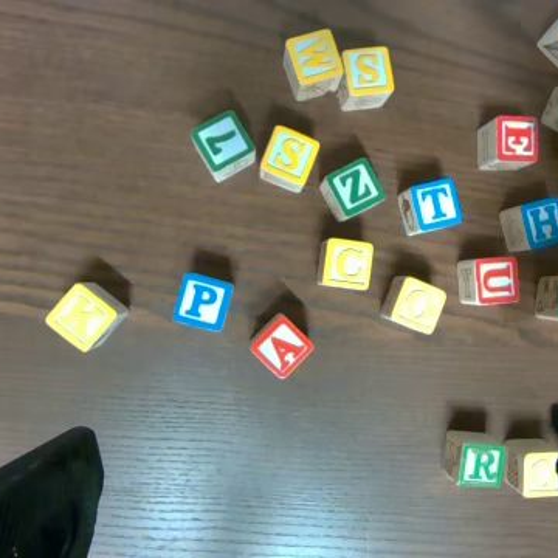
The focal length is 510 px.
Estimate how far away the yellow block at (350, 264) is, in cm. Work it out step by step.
True size ≈ 3.2 cm
Edge pixels: (322, 261), (371, 267)
Size in the image = sqrt((371 - 322)^2 + (267 - 261)^2) = 49 px
Depth = focal length * true size / size in the image = 510 * 3.2 / 49 = 33.3 cm
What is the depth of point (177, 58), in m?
0.335
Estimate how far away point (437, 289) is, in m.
0.327
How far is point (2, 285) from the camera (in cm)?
31.8
